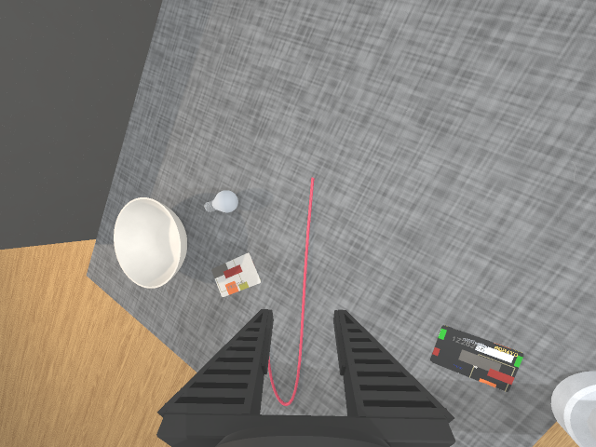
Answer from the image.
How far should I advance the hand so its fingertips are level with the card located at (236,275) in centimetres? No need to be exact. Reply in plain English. About 19 cm along the axis.
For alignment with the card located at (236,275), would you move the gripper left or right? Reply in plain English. Left, that's it.
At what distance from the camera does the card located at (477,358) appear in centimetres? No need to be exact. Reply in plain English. 27 cm, roughly.
